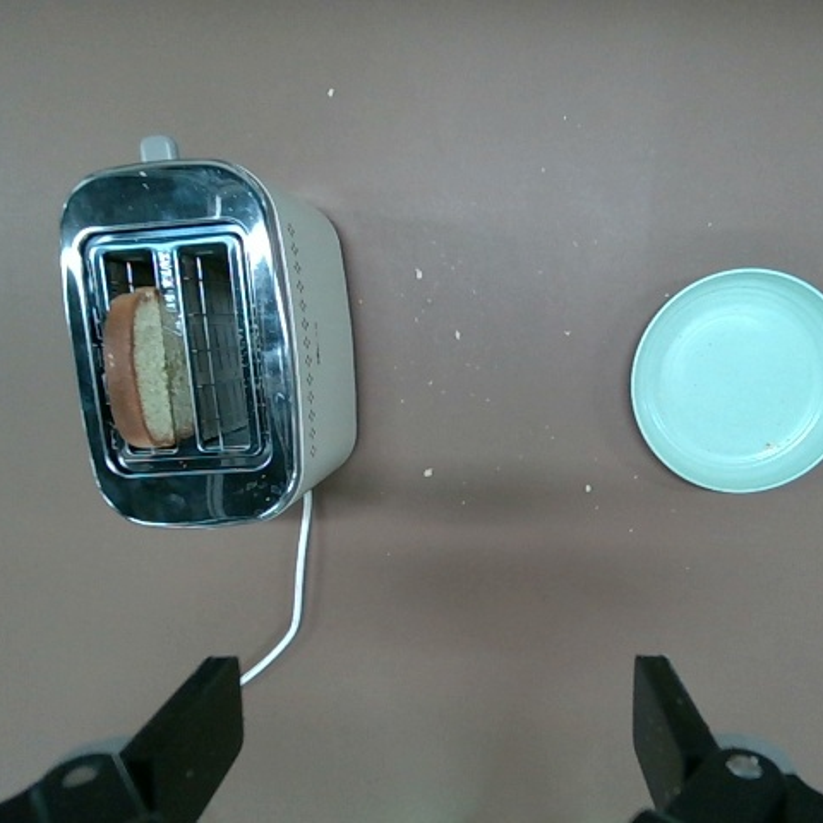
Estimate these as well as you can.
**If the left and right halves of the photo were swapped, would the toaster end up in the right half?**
yes

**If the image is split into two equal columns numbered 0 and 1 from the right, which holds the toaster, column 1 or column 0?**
column 1

